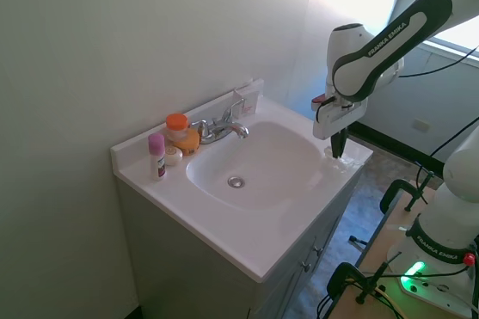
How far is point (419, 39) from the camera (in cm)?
59.6
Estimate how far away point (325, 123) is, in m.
0.839
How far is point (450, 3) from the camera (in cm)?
55.5
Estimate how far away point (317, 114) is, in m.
0.830
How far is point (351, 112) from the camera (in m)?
0.904
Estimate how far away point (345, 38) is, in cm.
76.0
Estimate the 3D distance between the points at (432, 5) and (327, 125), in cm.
34.0
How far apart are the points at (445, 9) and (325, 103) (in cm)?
32.1
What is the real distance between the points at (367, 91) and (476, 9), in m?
0.214
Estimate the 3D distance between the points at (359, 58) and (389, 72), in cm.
9.6
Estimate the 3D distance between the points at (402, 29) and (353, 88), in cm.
13.5
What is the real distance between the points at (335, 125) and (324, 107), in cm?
6.5
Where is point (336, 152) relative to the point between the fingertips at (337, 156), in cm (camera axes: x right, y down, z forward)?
-0.9, -0.8, -2.4
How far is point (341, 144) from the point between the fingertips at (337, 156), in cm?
3.8
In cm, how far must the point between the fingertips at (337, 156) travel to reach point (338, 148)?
4.2
